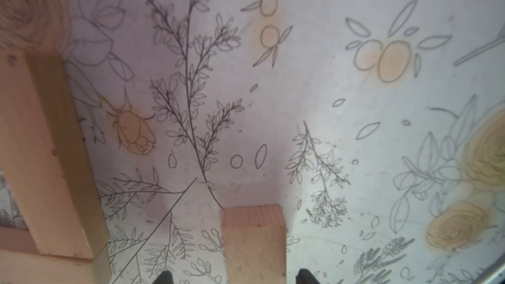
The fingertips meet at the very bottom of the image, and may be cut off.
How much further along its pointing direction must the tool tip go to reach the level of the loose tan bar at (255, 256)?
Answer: around 6 mm
